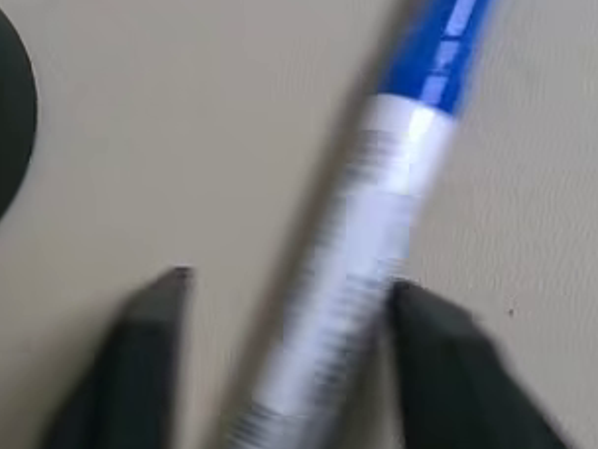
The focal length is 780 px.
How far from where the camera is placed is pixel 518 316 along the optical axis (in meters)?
0.132

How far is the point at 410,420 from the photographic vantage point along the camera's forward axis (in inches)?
4.16

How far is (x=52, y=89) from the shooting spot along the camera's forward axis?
148mm

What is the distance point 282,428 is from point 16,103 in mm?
75

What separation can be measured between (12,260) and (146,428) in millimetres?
74

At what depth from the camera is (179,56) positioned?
14.5 centimetres

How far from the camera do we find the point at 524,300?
13.3cm

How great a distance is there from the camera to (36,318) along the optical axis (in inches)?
5.67

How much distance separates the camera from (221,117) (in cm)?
14.3

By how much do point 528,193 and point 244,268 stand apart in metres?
0.050

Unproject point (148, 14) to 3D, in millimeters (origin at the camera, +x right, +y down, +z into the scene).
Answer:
(-28, -39, 146)

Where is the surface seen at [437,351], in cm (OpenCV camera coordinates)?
(1.8, 1.7, 10.4)

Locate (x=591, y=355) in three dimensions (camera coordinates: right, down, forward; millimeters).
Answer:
(47, 21, 130)

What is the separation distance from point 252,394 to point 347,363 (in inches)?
0.69

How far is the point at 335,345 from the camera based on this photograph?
128mm

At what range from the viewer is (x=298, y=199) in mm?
139
